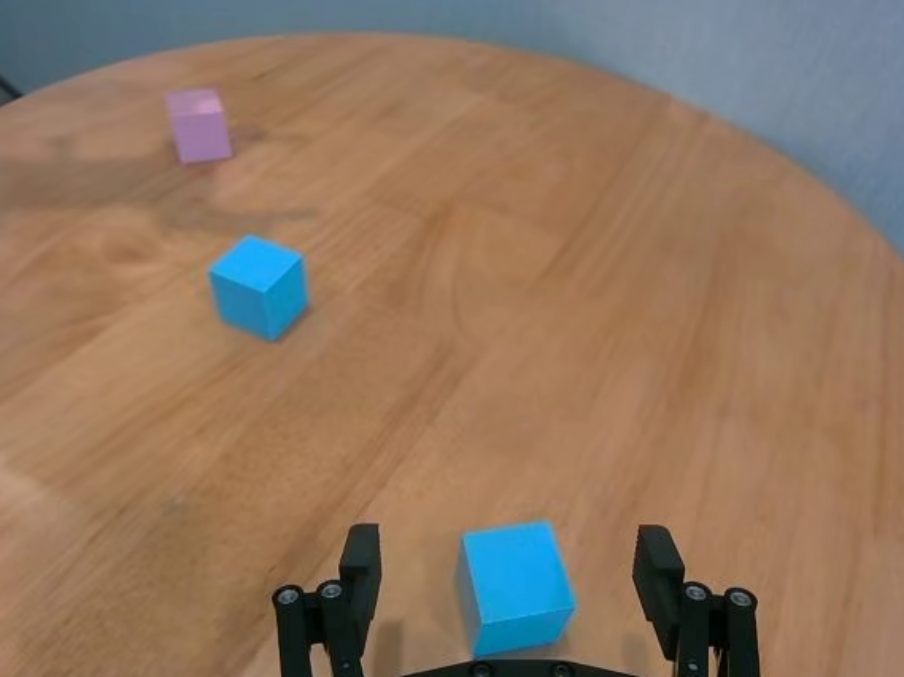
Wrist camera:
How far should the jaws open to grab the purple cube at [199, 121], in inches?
about 1.2 inches
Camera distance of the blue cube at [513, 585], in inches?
about 7.6 inches
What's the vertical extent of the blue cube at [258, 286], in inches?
about 1.2 inches
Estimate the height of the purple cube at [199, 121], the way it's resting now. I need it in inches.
about 1.2 inches
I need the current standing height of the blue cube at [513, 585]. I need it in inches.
about 1.2 inches
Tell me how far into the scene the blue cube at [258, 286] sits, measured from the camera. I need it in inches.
about 10.6 inches
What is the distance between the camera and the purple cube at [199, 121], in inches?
about 14.3 inches
